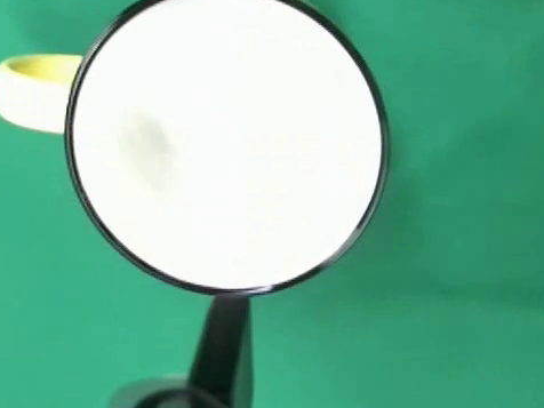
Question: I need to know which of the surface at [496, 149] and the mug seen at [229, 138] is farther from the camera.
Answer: The surface at [496, 149] lies farther out.

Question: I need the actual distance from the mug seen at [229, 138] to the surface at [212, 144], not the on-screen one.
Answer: Somewhere around 0.6 cm.

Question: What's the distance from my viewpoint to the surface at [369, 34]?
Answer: Close to 32.5 cm.

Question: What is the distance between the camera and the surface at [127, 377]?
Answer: Its depth is about 37.5 cm.

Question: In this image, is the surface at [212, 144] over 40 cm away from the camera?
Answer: No

